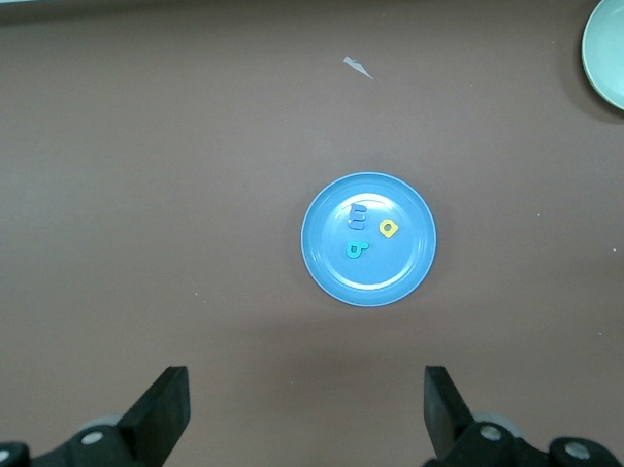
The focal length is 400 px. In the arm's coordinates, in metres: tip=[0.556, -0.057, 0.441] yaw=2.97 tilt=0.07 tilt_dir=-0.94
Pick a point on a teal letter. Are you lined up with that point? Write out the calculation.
Teal letter: pixel (356, 248)
Going straight down, the gripper lands at: (343, 254)
Error right in the picture ≈ 0.021 m
Error up in the picture ≈ 0.009 m
Picture right, in the arm's axes = (cos(yaw), sin(yaw)) = (cos(2.97), sin(2.97)) = (-0.985, 0.171)
Picture up, in the arm's axes = (-sin(yaw), cos(yaw)) = (-0.171, -0.985)
Move = error right × picture right + error up × picture up = 0.021 × (-0.985, 0.171) + 0.009 × (-0.171, -0.985) = (-0.022, -0.005) m
New position = tip + move = (0.556, -0.057) + (-0.022, -0.005) = (0.534, -0.062) m
Length of the move = √((-0.022)² + (-0.005)²) = 0.023 m
Lined up (within 0.02 m)? 0.023 ≥ 0.02, so no
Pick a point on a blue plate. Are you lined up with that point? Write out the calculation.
Blue plate: pixel (407, 266)
Going straight down, the gripper lands at: (343, 254)
Error right in the picture ≈ 0.097 m
Error up in the picture ≈ -0.019 m
Picture right, in the arm's axes = (cos(yaw), sin(yaw)) = (cos(2.97), sin(2.97)) = (-0.985, 0.171)
Picture up, in the arm's axes = (-sin(yaw), cos(yaw)) = (-0.171, -0.985)
Move = error right × picture right + error up × picture up = 0.097 × (-0.985, 0.171) + (-0.019) × (-0.171, -0.985) = (-0.092, 0.035) m
New position = tip + move = (0.556, -0.057) + (-0.092, 0.035) = (0.464, -0.022) m
Length of the move = √((-0.092)² + 0.035²) = 0.098 m
Lined up (within 0.02 m)? 0.098 ≥ 0.02, so no
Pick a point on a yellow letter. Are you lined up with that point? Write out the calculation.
Yellow letter: pixel (389, 229)
Going straight down, the gripper lands at: (343, 254)
Error right in the picture ≈ 0.071 m
Error up in the picture ≈ 0.038 m
Picture right, in the arm's axes = (cos(yaw), sin(yaw)) = (cos(2.97), sin(2.97)) = (-0.985, 0.171)
Picture up, in the arm's axes = (-sin(yaw), cos(yaw)) = (-0.171, -0.985)
Move = error right × picture right + error up × picture up = 0.071 × (-0.985, 0.171) + 0.038 × (-0.171, -0.985) = (-0.076, -0.025) m
New position = tip + move = (0.556, -0.057) + (-0.076, -0.025) = (0.480, -0.082) m
Length of the move = √((-0.076)² + (-0.025)²) = 0.080 m
Lined up (within 0.02 m)? 0.080 ≥ 0.02, so no
